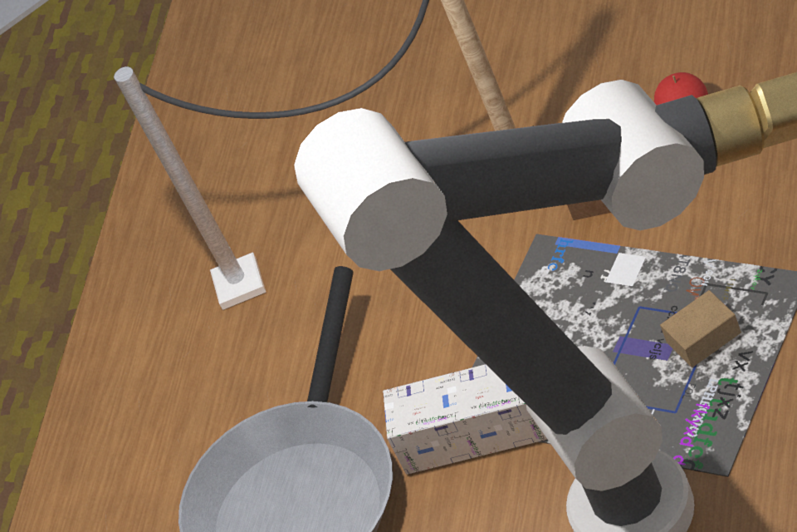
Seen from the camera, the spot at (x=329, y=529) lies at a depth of 2.84 m.
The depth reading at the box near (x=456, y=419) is 2.79 m.
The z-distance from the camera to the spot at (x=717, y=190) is 2.98 m.
